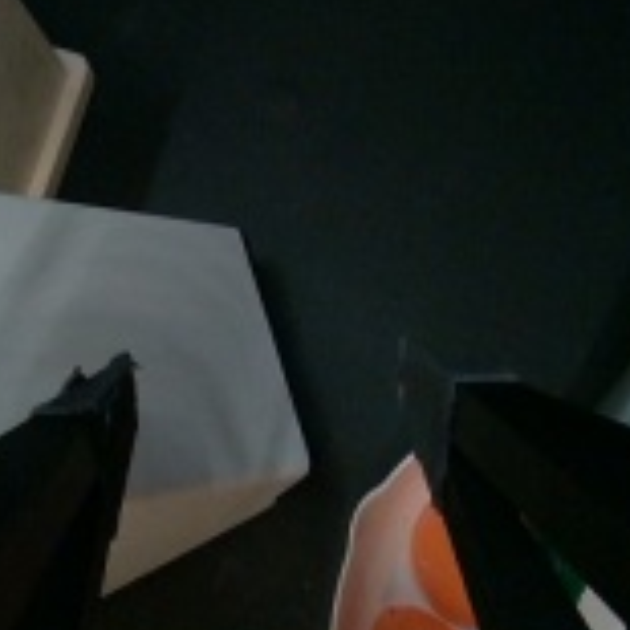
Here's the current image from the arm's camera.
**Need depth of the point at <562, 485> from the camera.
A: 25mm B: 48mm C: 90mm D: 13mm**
C: 90mm

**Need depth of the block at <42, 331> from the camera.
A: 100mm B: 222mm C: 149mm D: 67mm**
C: 149mm

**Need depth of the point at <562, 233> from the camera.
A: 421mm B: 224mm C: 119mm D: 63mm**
B: 224mm

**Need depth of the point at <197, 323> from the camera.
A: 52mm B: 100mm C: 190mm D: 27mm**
C: 190mm

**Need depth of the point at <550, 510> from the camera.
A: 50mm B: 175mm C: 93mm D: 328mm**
C: 93mm

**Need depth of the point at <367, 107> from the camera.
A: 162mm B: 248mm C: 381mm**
B: 248mm

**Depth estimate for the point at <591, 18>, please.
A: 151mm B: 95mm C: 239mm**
C: 239mm

